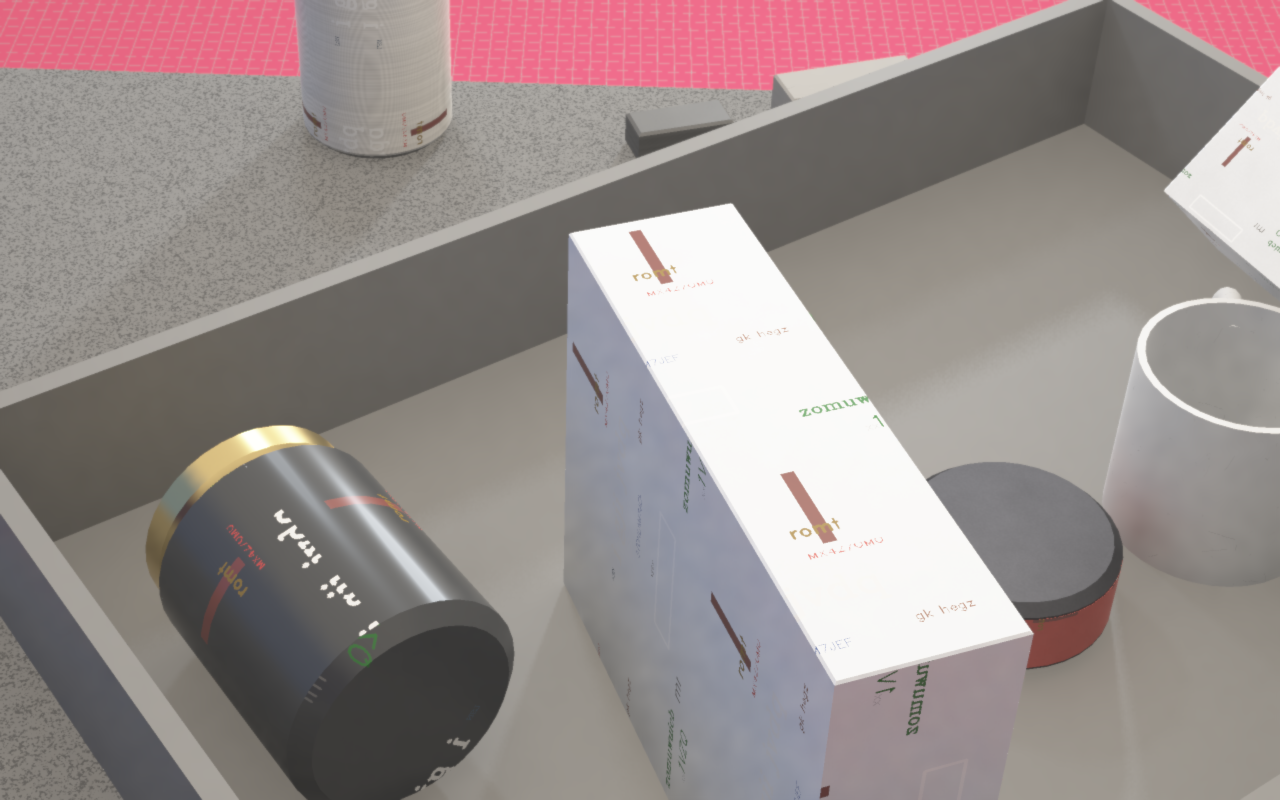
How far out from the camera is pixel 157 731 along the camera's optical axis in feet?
2.167

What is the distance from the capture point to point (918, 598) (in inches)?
23.05

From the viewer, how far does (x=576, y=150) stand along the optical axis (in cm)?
105.8

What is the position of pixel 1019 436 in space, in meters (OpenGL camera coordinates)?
(0.159, -0.015, -0.895)

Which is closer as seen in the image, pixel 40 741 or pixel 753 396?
pixel 753 396

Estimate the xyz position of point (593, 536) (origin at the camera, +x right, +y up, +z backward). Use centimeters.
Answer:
(-1.7, -4.9, -76.2)

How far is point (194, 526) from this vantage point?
727 mm

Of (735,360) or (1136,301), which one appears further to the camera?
(1136,301)

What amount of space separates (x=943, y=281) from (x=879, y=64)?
14.6cm

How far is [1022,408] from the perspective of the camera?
0.910 meters

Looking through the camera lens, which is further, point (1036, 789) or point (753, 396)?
point (1036, 789)

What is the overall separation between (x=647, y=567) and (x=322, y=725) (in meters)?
0.117

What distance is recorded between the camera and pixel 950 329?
0.951 m

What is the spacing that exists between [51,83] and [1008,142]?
48.6 cm

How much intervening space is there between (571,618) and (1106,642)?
0.662ft

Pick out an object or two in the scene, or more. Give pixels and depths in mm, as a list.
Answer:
- block (672, 125): 1047 mm
- box (766, 540): 601 mm

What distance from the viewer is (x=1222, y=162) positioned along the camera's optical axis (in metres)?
0.841

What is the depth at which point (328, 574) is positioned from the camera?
69.5 centimetres
